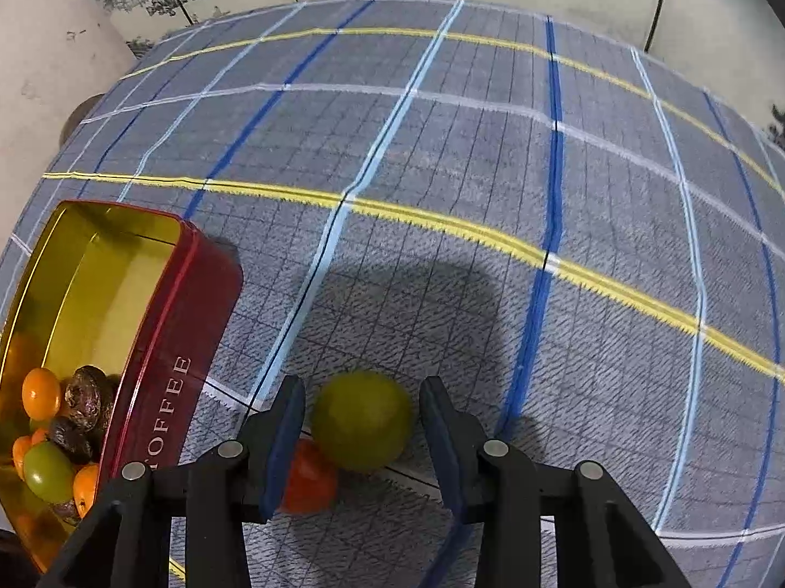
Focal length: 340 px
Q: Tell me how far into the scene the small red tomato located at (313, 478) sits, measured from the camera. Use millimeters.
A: About 105 millimeters.
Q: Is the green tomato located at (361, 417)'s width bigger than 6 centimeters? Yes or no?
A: No
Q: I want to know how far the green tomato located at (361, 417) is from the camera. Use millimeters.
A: I'd estimate 103 millimeters.
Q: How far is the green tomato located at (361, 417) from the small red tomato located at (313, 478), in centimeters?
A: Straight line: 3.1 centimeters.
